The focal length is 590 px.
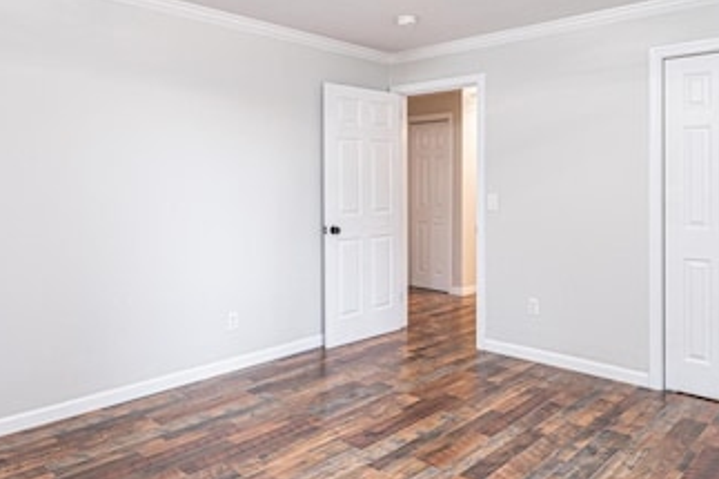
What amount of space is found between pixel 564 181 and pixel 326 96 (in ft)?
6.38

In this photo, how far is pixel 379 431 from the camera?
131 inches

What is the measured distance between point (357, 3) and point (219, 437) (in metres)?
2.69

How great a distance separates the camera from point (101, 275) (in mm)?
3621

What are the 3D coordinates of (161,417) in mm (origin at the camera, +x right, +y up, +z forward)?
(-1119, -991, 3542)

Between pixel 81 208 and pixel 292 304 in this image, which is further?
pixel 292 304

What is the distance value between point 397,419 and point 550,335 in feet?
4.97

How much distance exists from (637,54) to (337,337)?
3067 millimetres

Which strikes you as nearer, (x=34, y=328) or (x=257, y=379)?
(x=34, y=328)

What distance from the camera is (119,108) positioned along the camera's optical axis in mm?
3592

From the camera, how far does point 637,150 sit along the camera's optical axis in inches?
148

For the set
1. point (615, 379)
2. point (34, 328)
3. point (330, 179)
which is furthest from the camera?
point (330, 179)

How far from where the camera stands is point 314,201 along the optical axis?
4779mm

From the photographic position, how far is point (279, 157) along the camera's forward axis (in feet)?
14.8

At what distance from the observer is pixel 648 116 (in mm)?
3690

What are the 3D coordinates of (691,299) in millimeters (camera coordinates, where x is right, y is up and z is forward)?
(2081, -361, 3686)

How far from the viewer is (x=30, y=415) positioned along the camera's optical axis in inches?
134

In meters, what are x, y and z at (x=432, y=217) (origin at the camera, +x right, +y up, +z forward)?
(0.93, 0.31, 7.34)

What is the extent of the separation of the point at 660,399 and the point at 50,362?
3.59m

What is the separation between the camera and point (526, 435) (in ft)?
10.6

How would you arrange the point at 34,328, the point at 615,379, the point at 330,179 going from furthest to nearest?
1. the point at 330,179
2. the point at 615,379
3. the point at 34,328

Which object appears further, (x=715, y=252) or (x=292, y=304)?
(x=292, y=304)

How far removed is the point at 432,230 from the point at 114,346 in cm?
441
